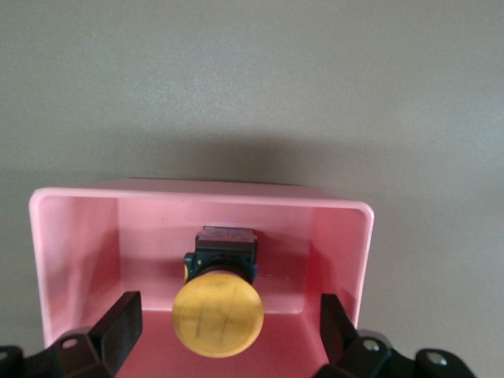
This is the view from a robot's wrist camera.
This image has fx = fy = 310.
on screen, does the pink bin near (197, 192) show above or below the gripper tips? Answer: The pink bin near (197, 192) appears above the gripper tips in the camera image.
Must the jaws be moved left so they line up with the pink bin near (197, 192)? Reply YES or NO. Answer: YES
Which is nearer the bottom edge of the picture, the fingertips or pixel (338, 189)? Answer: The fingertips are nearer the bottom of the picture than pixel (338, 189).
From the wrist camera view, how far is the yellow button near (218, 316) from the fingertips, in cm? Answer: Looks like 4.0 centimetres.
